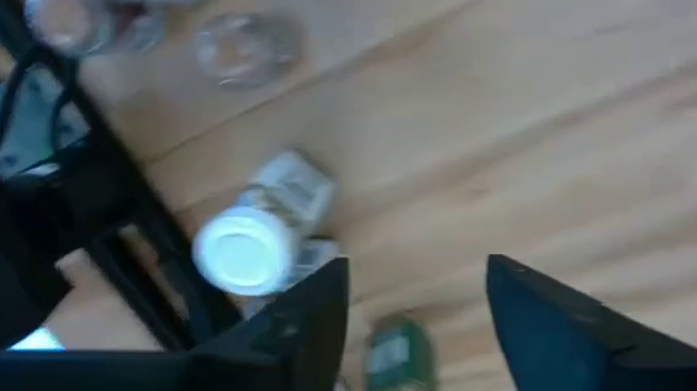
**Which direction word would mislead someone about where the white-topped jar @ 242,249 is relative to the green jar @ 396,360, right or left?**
Right

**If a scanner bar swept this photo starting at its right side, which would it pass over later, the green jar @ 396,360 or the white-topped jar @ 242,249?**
The white-topped jar

